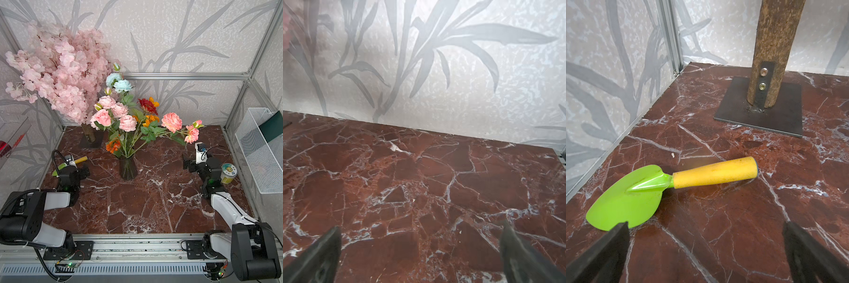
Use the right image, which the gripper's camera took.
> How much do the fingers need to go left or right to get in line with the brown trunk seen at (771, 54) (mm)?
Around 92 millimeters right.
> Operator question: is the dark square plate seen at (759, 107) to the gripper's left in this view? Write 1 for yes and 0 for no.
0
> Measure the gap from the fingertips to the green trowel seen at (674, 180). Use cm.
Estimated at 9.1 centimeters.
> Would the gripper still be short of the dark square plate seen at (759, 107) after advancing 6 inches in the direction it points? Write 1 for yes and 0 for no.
1
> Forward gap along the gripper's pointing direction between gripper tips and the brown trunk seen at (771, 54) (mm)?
Approximately 186 millimeters.
